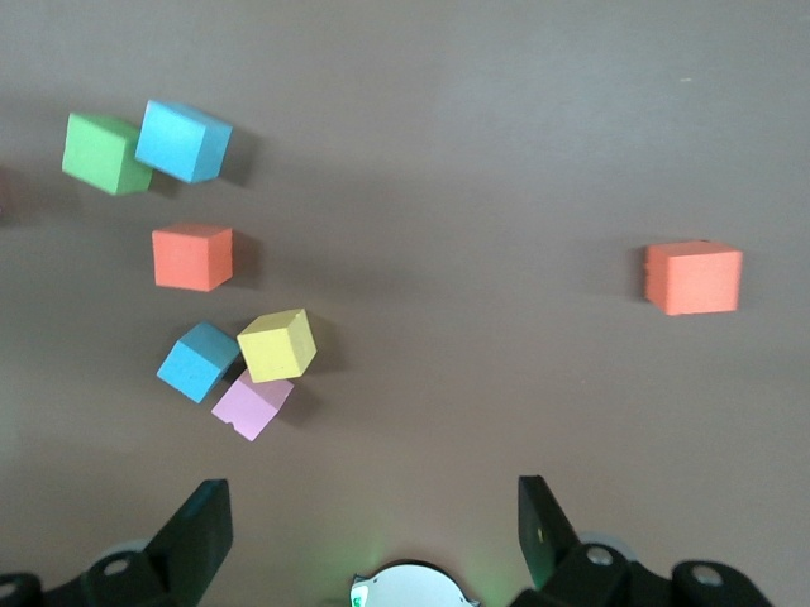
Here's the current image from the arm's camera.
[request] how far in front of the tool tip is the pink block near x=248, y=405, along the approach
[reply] The pink block near x=248, y=405 is 38.9 cm ahead.
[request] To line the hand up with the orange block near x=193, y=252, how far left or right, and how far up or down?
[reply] Go 21.1 cm left and 7.5 cm up.
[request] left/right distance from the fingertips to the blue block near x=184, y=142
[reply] Estimate: 20.5 cm left.
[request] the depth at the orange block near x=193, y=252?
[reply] I'd say 51.1 cm.
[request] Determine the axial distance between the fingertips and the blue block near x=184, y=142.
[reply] 33.7 cm.
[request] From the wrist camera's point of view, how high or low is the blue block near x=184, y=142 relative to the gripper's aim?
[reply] Looks like 18.2 cm up.
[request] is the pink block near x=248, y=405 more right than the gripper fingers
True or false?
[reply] False.
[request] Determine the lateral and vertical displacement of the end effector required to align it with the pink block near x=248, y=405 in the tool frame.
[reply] You'd move 16.8 cm left and 10.0 cm down.
